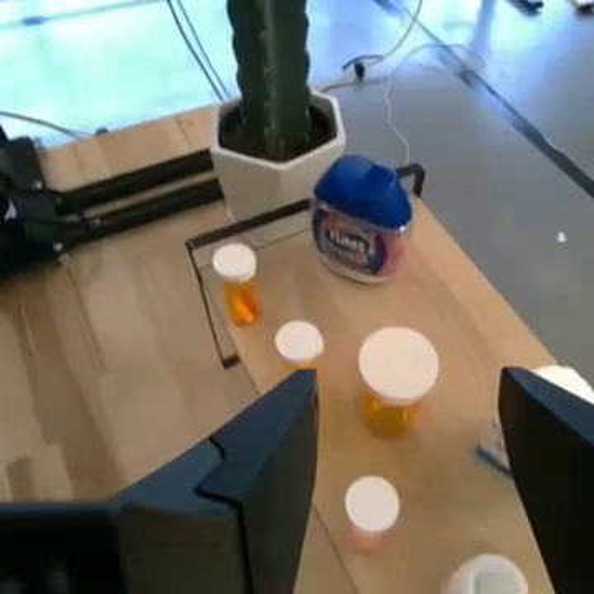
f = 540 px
Along the tool axis, the bottles near <396, 377> sits beyond the tool tip by 0.166 m.
